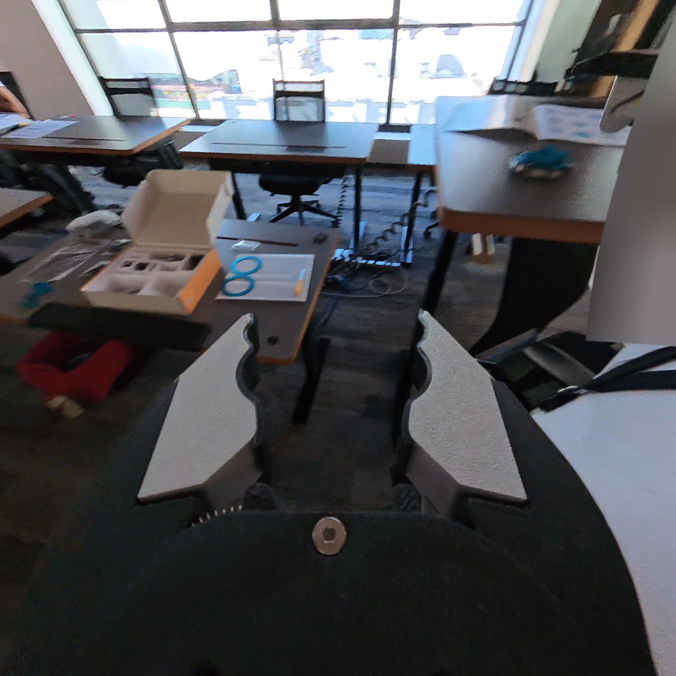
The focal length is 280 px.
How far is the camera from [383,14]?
2748 millimetres

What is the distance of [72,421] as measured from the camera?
1.452m

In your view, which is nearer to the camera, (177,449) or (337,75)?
(177,449)

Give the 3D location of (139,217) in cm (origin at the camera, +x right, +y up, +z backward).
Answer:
(-77.3, 47.2, -110.7)

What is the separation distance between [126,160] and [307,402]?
2.164m

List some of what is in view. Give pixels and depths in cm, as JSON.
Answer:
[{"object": "dark work table", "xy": [512, 183], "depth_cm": 46.1}, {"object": "low side table", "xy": [289, 321], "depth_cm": 91.2}]

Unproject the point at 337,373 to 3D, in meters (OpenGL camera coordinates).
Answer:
(-0.005, -0.199, -1.609)

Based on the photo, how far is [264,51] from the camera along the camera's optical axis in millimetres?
3102

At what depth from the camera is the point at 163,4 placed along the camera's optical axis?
295.0 centimetres

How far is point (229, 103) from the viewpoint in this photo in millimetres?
3536

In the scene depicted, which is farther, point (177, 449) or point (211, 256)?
point (211, 256)

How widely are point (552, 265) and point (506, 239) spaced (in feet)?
5.909

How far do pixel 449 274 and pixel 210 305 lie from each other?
1801 mm

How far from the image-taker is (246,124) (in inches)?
86.38

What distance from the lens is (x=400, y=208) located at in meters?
2.878

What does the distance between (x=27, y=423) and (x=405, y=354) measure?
2027mm

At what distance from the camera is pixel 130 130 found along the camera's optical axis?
2.141 meters

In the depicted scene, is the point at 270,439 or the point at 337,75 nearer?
the point at 270,439
